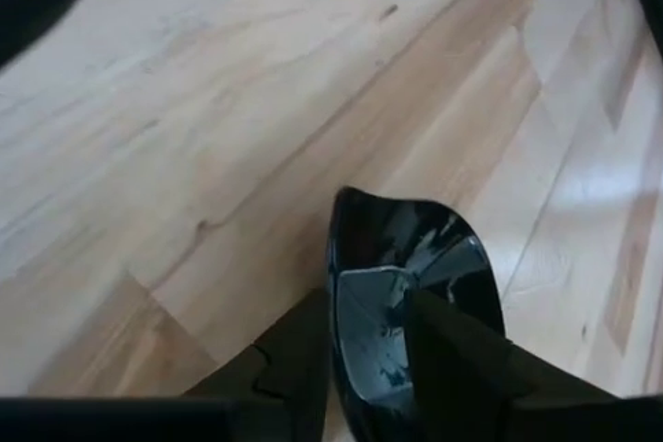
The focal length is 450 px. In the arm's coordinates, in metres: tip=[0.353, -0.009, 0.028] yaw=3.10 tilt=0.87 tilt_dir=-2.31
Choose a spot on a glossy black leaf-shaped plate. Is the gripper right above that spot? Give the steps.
Glossy black leaf-shaped plate: pixel (404, 249)
Where the gripper would land: (286, 321)
Error right in the picture ≈ 0.033 m
Error up in the picture ≈ 0.024 m
Picture right, in the arm's axes = (cos(yaw), sin(yaw)) = (cos(3.10), sin(3.10)) = (-0.999, 0.042)
Picture up, in the arm's axes = (-sin(yaw), cos(yaw)) = (-0.042, -0.999)
Move = error right × picture right + error up × picture up = 0.033 × (-0.999, 0.042) + 0.024 × (-0.042, -0.999) = (-0.034, -0.023) m
Goal = tip + move = (0.353, -0.009) + (-0.034, -0.023) = (0.319, -0.032) m
Distance to move = √((-0.034)² + (-0.023)²) = 0.041 m
Lined up (within 0.02 m)? 0.041 ≥ 0.02, so no
